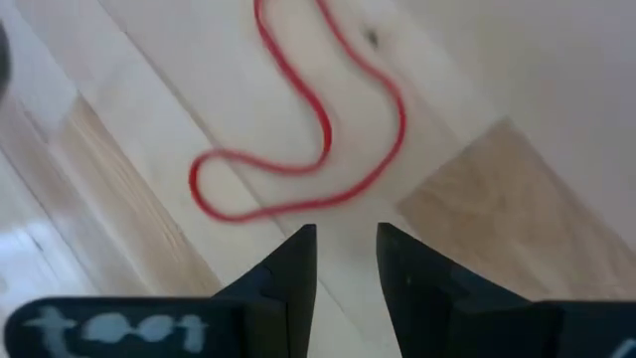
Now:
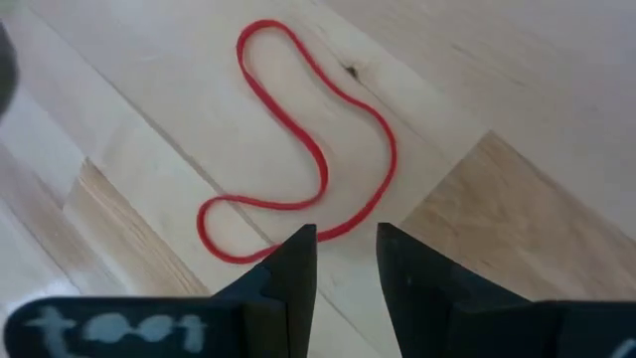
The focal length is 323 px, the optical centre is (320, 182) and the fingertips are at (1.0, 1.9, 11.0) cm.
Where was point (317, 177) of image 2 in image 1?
[320, 143]
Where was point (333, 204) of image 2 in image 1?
[334, 171]
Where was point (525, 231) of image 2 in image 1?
[522, 225]
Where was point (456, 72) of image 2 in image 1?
[481, 50]
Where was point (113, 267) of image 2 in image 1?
[99, 215]
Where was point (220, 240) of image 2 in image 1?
[211, 197]
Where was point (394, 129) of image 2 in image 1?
[406, 103]
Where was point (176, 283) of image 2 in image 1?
[160, 235]
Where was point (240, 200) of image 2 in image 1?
[239, 158]
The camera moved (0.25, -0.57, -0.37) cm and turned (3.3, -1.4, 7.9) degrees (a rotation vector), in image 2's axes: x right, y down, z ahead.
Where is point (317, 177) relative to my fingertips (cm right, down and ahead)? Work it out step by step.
Match in image 1: (320, 143)
Lens distortion: small, but there's too little parallax to triangulate reliably
Estimated depth ≈ 12.5 cm
Right of the camera = (x − centre x) × depth ÷ focal length = (317 − 320) × 12.5 ÷ 323 = -0.1 cm
Down from the camera = (y − centre y) × depth ÷ focal length = (177 − 182) × 12.5 ÷ 323 = -0.2 cm
From the fingertips = (right, down, depth) − fingertips = (-0.1, -0.2, 12.5) − (1.0, 1.9, 11.0) = (-1.1, -2.1, 1.5) cm
Between the fingers? no
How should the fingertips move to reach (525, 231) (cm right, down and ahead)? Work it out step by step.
Match in image 1: (522, 225)
Lens distortion: small
Without the rotation = (522, 225) rotated by (-3.3, 1.4, -7.9) degrees = (540, 215)
Disparity in y = 215 − 231 = -16 px
Pixels from centre = 215 − 182 = 33 px
Depth = (focal length × move down − pixels from centre × move ahead) ÷ disparity = (323 × (-0.57) − 33 × (-0.37)) ÷ (-16) = (-184.11 − (-12.21)) ÷ (-16) = -171.9 ÷ (-16) = 10.7 cm
Right of the camera = (x − centre x) × depth ÷ focal length = (525 − 320) × 10.7 ÷ 323 = 6.8 cm
Down from the camera = (y − centre y) × depth ÷ focal length = (231 − 182) × 10.7 ÷ 323 = 1.6 cm
From the fingertips = (right, down, depth) − fingertips = (6.8, 1.6, 10.7) − (1.0, 1.9, 11.0) = (5.8, -0.3, -0.3) cm
Between the fingers? no
